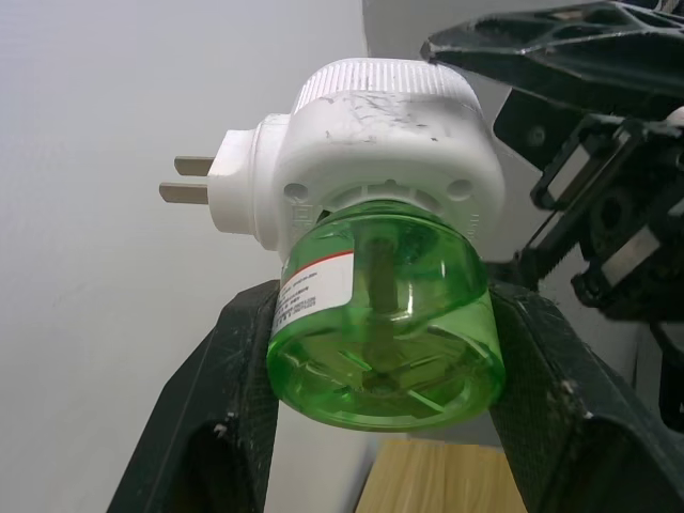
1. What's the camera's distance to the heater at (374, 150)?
roughly 8.3 cm
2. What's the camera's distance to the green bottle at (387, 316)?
roughly 6.4 cm
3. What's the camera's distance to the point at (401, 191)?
roughly 8.8 cm
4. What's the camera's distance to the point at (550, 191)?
roughly 12.8 cm
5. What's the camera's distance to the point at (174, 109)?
roughly 24.7 cm
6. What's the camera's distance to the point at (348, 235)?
roughly 7.5 cm
